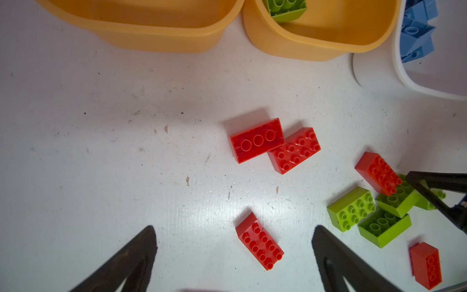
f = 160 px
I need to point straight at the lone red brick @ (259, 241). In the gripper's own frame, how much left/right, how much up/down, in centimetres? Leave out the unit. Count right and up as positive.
3.3, -11.3
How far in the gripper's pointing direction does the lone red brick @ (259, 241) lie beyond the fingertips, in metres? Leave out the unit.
0.074
